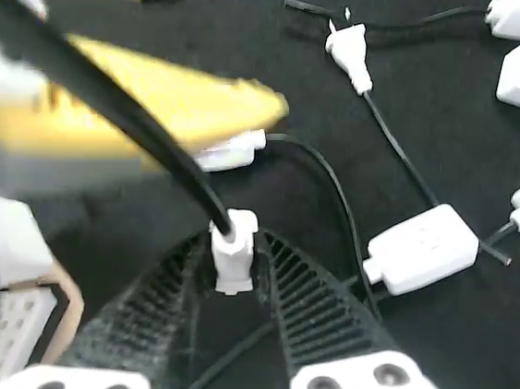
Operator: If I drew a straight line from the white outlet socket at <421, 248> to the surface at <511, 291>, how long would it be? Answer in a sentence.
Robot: Going straight from the white outlet socket at <421, 248> to the surface at <511, 291> covers 7.2 cm.
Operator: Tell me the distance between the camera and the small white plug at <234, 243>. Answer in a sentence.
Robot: Along the camera's viewing axis, the small white plug at <234, 243> is 12.1 cm out.
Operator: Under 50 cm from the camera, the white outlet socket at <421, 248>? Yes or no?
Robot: Yes
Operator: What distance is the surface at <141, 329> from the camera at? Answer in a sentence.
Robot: The image puts the surface at <141, 329> at a depth of 9.0 cm.
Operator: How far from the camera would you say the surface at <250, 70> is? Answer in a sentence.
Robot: The surface at <250, 70> lies at roughly 26.7 cm from the camera.
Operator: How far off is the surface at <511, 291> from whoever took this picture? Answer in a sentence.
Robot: In this image, the depth of the surface at <511, 291> is roughly 24.3 cm.
